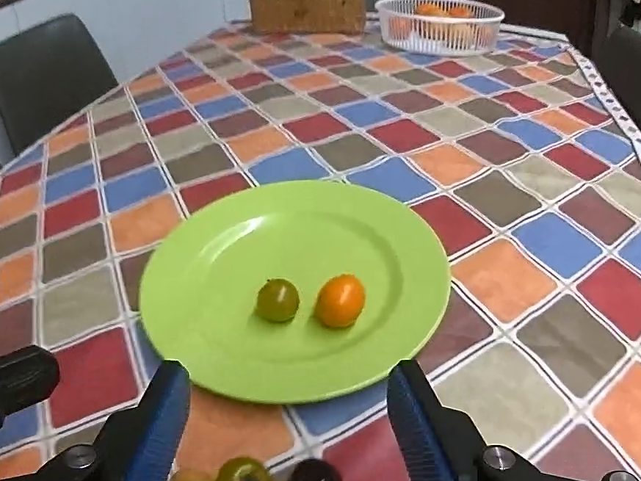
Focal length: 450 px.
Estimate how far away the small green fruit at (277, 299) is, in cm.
29.7
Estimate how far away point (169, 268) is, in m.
0.33
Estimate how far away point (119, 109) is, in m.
0.68
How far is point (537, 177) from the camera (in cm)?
40.9
